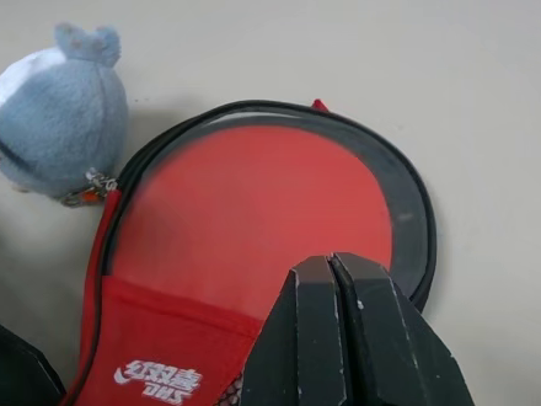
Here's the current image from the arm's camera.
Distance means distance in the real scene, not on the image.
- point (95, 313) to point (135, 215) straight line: 2in
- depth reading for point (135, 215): 10in
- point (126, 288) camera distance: 9in
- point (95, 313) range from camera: 9in
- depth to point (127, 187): 10in
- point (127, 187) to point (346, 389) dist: 9in
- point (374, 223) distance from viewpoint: 10in
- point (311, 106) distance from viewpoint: 12in
